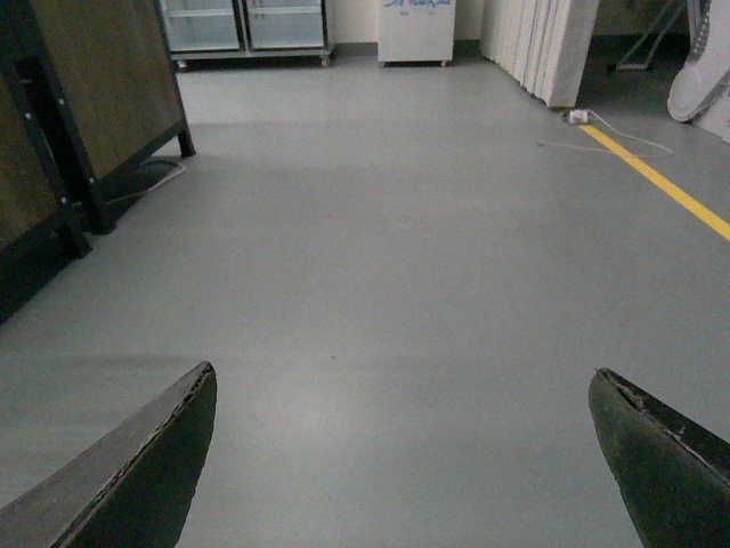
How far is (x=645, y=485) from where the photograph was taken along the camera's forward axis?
8.2cm

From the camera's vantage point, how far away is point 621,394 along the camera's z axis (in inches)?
3.50

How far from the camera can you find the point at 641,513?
0.084 metres

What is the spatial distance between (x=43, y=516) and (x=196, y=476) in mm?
33

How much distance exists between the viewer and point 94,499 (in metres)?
0.063

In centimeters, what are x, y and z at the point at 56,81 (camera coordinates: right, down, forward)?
(-74.7, -47.9, 108.9)

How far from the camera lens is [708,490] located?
6.9 centimetres

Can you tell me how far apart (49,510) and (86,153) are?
138.8 cm

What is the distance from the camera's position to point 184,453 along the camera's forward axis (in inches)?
3.29

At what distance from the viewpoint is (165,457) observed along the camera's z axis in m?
0.078

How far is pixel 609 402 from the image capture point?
92 mm

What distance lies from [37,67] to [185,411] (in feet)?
4.296

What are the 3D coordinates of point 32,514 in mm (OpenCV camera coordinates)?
(-44, 31, 60)

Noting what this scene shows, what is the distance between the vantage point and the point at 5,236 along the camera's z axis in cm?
98.9

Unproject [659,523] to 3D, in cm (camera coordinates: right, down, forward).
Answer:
(5.2, 4.3, 8.0)
